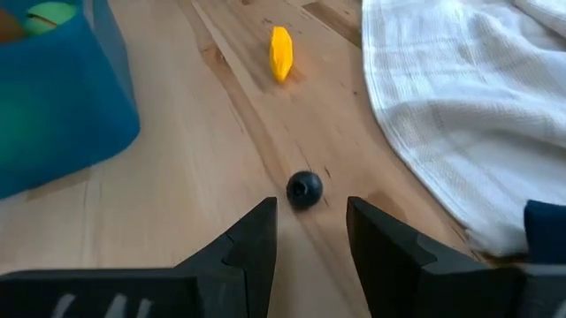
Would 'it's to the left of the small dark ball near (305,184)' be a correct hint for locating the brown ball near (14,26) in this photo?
yes

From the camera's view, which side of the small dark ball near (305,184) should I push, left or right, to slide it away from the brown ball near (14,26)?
left

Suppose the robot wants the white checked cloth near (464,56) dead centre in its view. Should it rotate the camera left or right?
right

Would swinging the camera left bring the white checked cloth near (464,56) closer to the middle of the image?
no

